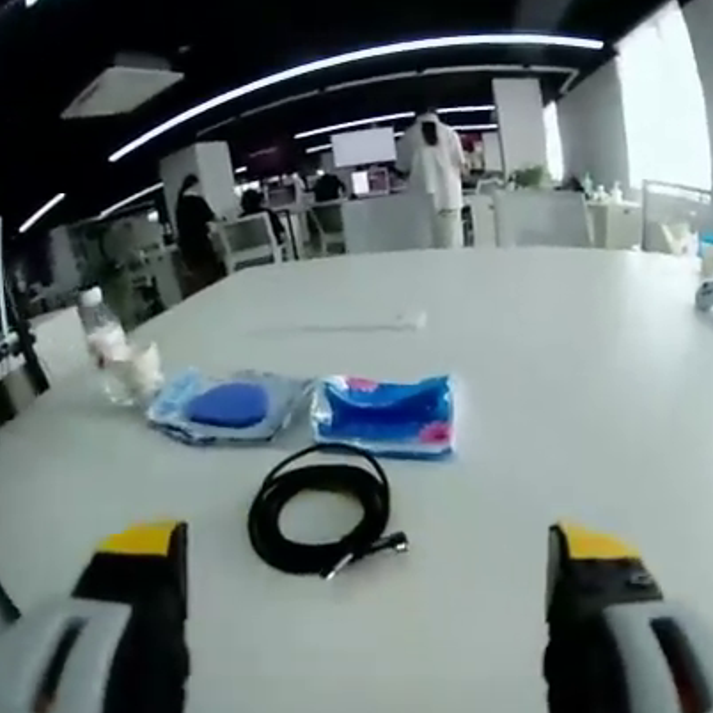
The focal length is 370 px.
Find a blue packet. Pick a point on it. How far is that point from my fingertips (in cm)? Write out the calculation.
Where the fingertips would meet: at (391, 516), depth ≈ 12.8 cm
Blue packet: at (396, 421), depth ≈ 33.9 cm
Forward = object depth − fingertip depth = 33.9 − 12.8 = 21.1 cm
Right of the fingertips ≈ 2.2 cm
Down from the fingertips ≈ -0.3 cm
Straight-line distance = √(forward² + right² + down²) = √(21.1² + 2.2² + (-0.3)²) = 21.2 cm
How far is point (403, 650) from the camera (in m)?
0.160
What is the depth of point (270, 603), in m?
0.197
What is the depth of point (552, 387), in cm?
35.7
